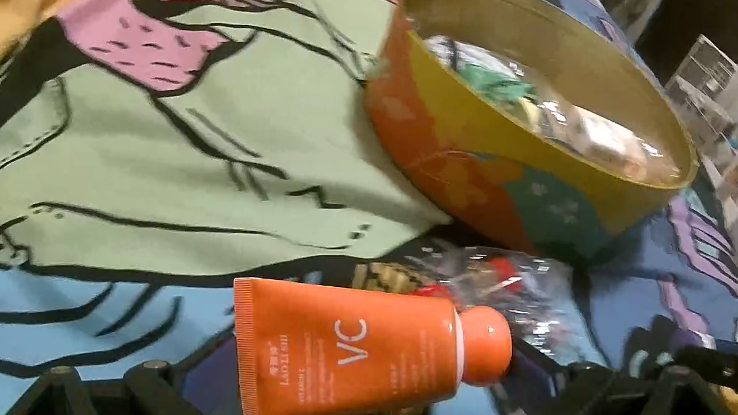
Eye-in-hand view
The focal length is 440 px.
**Ranking the round printed tin and the orange tube by distance from the camera, which comes out farther?**
The round printed tin

**Edge to edge, how wide is the orange tube?**
1.4 in

